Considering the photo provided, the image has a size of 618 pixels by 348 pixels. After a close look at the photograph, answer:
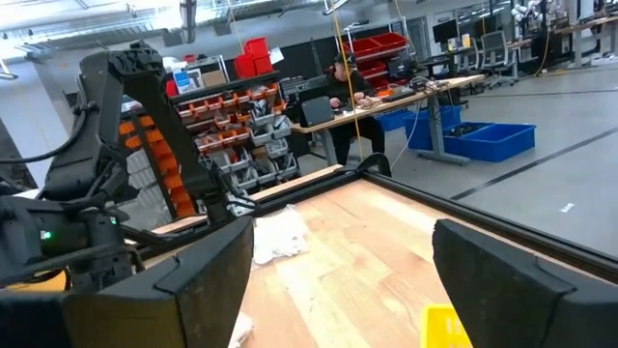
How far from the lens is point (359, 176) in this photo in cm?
82.4

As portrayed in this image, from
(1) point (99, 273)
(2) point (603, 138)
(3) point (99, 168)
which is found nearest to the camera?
(1) point (99, 273)

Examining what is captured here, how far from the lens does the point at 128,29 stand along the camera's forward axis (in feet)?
14.441

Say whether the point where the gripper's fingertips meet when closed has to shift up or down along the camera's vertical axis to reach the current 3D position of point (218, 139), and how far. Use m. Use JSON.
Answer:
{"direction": "up", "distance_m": 0.283}

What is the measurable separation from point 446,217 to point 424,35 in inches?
222.36

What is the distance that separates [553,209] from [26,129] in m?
6.091

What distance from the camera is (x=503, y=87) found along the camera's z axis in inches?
214.86

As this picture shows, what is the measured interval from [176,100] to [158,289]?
8.052 feet

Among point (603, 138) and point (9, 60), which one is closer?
point (603, 138)

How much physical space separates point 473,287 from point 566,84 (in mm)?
6400

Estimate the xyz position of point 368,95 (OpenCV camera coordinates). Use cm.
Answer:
(52.7, -73.2, 286.2)

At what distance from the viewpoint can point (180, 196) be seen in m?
2.562

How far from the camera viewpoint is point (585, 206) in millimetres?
1876

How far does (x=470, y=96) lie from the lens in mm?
5324

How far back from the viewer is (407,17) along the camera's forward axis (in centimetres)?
523.7

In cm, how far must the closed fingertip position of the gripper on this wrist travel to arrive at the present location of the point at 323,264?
41.0

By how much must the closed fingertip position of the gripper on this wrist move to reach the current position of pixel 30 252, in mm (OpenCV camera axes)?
(-250, 48, 154)

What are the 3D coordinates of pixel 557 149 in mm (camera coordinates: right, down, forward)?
(2195, -229, 2748)

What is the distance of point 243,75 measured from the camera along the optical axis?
2313 millimetres

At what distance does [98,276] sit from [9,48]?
560.3cm

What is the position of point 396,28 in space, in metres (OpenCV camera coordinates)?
(1.451, -2.487, 5.272)

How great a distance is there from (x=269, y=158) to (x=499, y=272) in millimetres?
2382

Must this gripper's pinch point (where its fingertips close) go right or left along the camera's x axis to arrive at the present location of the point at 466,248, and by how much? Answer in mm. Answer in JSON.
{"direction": "right", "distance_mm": 32}

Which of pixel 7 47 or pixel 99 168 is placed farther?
pixel 7 47

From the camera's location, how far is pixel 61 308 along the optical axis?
1.37 inches

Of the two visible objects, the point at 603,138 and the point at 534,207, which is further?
the point at 603,138

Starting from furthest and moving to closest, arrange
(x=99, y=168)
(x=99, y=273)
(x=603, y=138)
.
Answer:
(x=603, y=138)
(x=99, y=168)
(x=99, y=273)
